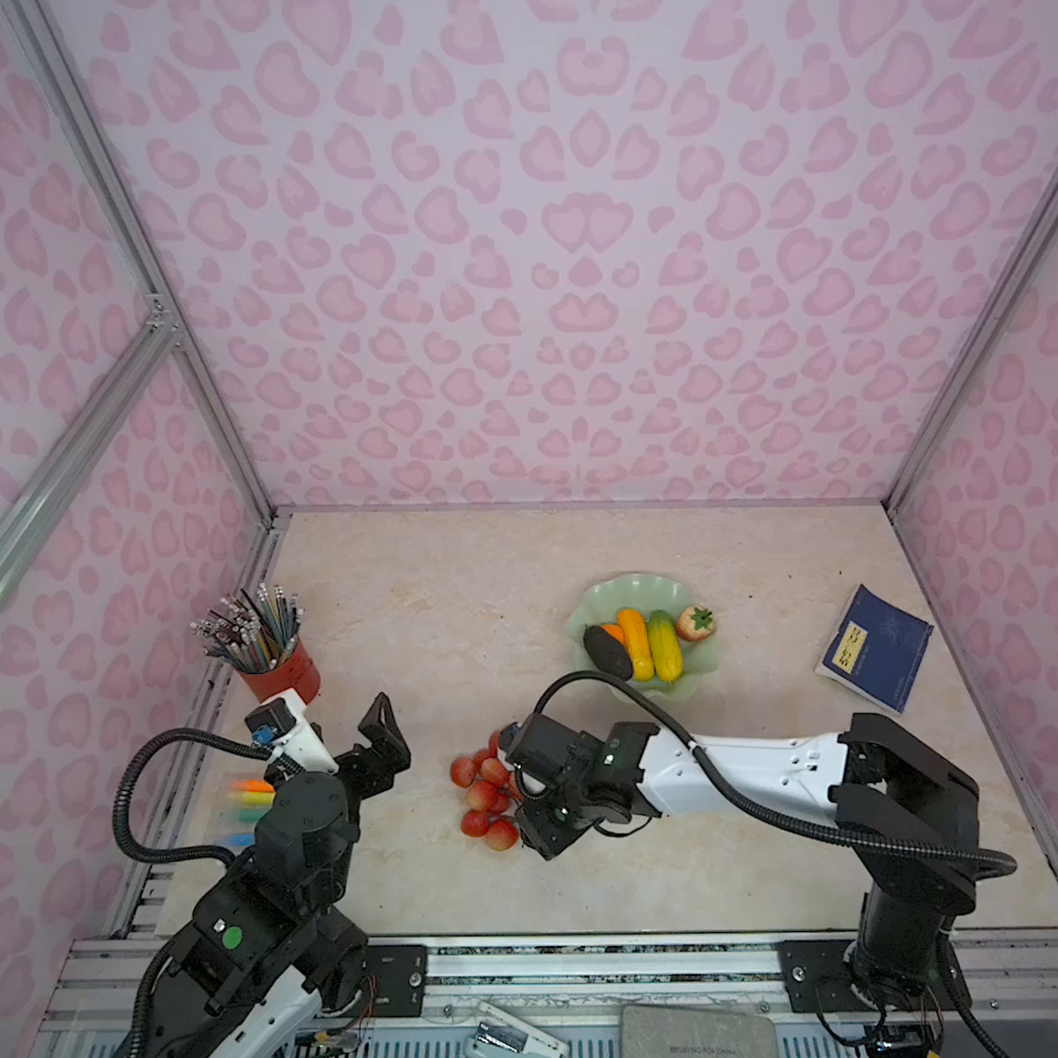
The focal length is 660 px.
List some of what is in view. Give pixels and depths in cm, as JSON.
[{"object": "dark fake avocado", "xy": [599, 644], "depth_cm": 99.0}, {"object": "red fake strawberry", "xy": [696, 622], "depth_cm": 96.4}, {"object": "blue notebook", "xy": [878, 646], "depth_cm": 102.5}]
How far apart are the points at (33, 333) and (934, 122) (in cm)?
108.1
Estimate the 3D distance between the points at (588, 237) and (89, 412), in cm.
67.3
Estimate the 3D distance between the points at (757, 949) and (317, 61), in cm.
115.1
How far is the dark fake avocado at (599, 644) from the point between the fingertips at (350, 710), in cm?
39.5
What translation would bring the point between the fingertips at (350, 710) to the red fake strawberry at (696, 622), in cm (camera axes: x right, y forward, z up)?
43.8, 22.8, 7.7
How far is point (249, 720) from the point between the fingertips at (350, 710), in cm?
14.7
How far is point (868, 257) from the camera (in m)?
0.92
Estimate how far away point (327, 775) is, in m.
0.56
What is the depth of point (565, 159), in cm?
83.6
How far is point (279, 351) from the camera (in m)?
1.02
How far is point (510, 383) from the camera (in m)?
1.07
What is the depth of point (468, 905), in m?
0.81
